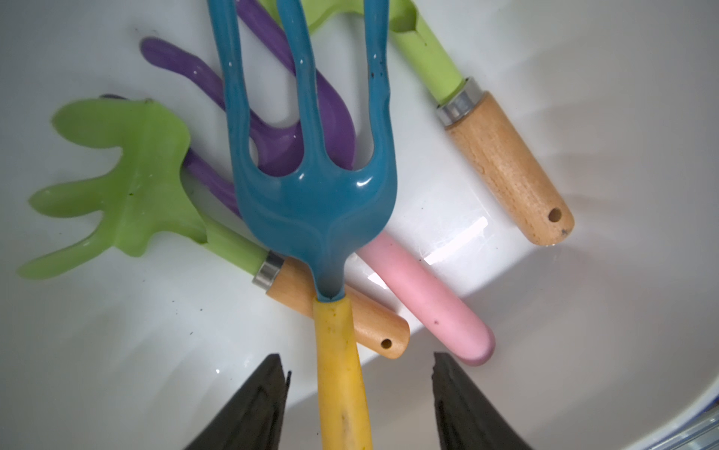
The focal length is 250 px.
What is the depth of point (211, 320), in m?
0.144
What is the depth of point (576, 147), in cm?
11.2
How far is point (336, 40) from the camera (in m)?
0.109
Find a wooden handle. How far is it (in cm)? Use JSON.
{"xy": [485, 136], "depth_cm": 10.8}
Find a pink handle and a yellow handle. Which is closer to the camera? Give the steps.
Pink handle: pixel (448, 317), depth ≈ 13.1 cm
Yellow handle: pixel (340, 385), depth ≈ 10.9 cm
Compare the depths: 10.9 < 13.1
Closer to the camera: yellow handle
